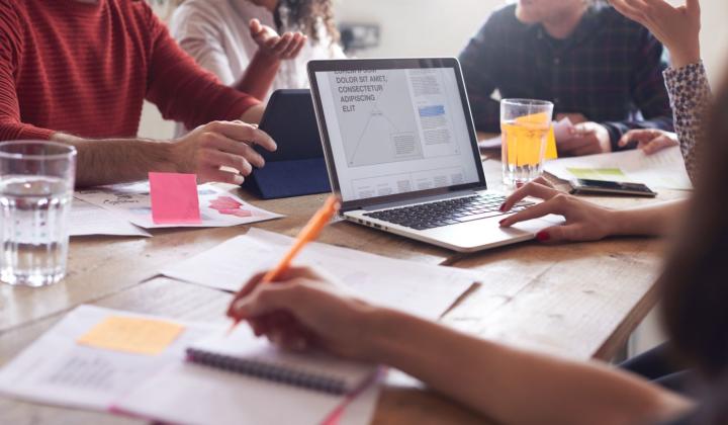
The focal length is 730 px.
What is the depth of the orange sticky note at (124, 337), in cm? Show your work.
Opposite edges: (77, 342), (184, 327)
Actual size parallel to the image plane ≈ 10.3 cm
Apparent size = √((184 - 77)² + (342 - 327)²) = 108 px
Distance = focal length × actual size / apparent size = 730 × 10.3 / 108 = 69.6 cm
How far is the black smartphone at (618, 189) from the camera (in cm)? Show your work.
Opposite edges: (570, 189), (656, 192)
Actual size parallel to the image plane ≈ 17.0 cm
Apparent size = √((656 - 570)² + (192 - 189)²) = 86 px
Distance = focal length × actual size / apparent size = 730 × 17.0 / 86 = 144.3 cm
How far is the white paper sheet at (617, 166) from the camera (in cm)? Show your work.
Opposite edges: (544, 164), (685, 169)
Actual size parallel to the image plane ≈ 32.3 cm
Apparent size = √((685 - 544)² + (169 - 164)²) = 141 px
Distance = focal length × actual size / apparent size = 730 × 32.3 / 141 = 167.2 cm
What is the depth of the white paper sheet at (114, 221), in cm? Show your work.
Opposite edges: (68, 233), (148, 233)
Actual size parallel to the image plane ≈ 11.7 cm
Apparent size = 148 - 68 = 80 px
Distance = focal length × actual size / apparent size = 730 × 11.7 / 80 = 106.8 cm
